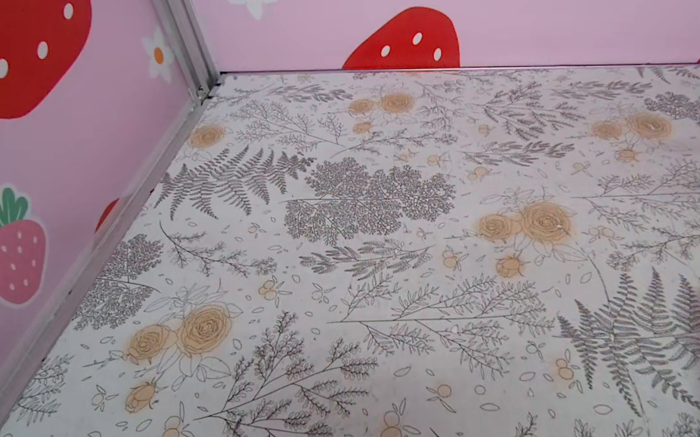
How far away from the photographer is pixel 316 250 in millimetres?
358

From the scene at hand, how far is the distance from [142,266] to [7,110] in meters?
0.172

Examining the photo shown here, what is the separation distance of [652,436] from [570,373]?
0.050 metres

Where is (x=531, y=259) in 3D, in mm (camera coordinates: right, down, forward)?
(138, 29, 316)

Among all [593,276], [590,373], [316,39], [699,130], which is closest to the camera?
[590,373]

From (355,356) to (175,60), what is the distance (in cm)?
46.6

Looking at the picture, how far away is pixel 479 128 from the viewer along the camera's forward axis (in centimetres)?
42.6

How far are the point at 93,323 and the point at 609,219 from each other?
40.7cm

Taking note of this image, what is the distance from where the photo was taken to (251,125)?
491 mm

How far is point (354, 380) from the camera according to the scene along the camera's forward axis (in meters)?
0.283

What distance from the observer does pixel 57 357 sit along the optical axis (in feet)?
1.109

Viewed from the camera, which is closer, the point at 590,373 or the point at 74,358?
the point at 590,373

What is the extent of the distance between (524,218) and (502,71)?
216 millimetres

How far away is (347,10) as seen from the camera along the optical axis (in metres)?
0.519

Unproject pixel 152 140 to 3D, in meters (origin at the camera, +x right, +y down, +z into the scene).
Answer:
(-0.216, -0.081, 0.506)

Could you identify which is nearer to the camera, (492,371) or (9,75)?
(492,371)

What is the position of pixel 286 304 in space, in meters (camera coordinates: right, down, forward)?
(-0.045, 0.059, 0.330)

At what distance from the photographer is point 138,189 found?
1.485 feet

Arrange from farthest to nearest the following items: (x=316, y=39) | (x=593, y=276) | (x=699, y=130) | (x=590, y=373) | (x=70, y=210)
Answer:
(x=316, y=39) → (x=70, y=210) → (x=699, y=130) → (x=593, y=276) → (x=590, y=373)

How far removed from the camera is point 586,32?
0.476m

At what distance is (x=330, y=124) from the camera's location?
470mm

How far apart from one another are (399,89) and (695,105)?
0.301 metres
